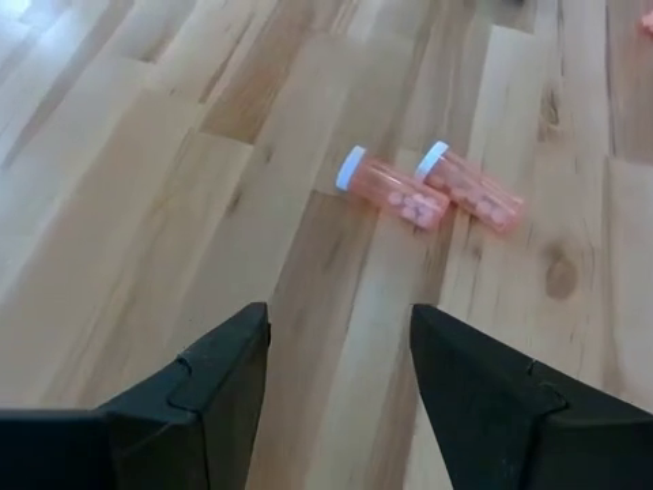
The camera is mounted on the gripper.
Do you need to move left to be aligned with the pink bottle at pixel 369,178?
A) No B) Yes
A)

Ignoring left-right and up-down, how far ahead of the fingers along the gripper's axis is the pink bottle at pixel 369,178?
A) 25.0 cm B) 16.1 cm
B)

